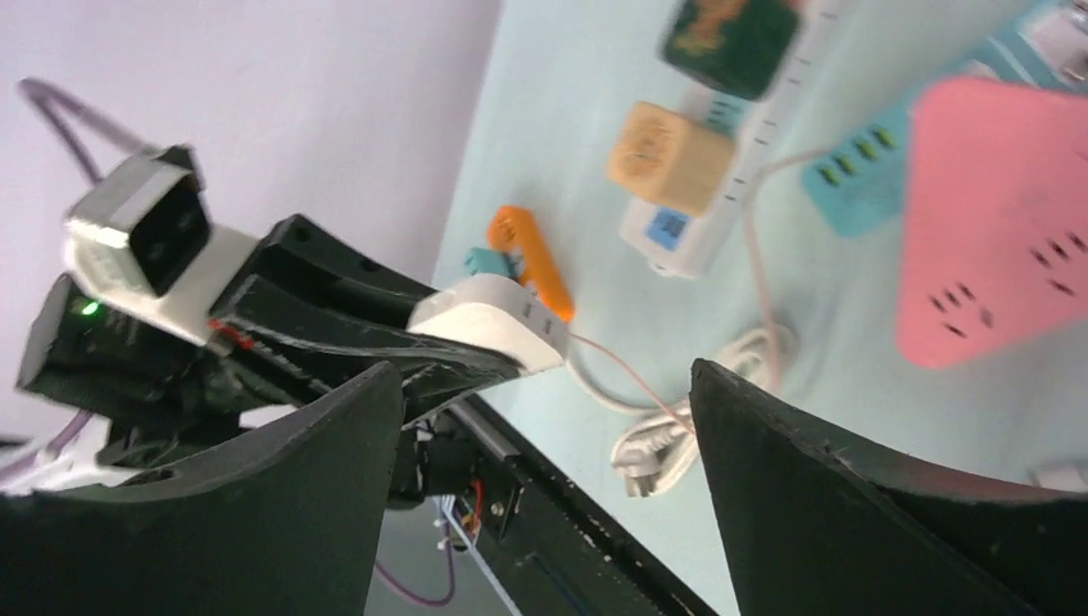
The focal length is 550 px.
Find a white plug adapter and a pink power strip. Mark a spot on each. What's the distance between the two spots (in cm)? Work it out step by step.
White plug adapter: pixel (489, 315), depth ~ 22.3 cm
Pink power strip: pixel (994, 243), depth ~ 23.8 cm
Difference across the image ~ 22.1 cm
Depth difference = 23.8 - 22.3 = 1.5 cm
Total distance = sqrt(difference across the image**2 + depth difference**2) = sqrt(22.1**2 + 1.5**2) = 22.2 cm
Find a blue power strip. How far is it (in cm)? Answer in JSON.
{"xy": [855, 179], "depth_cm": 29.6}
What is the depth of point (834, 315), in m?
0.335
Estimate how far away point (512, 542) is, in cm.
56.4
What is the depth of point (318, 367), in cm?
24.6
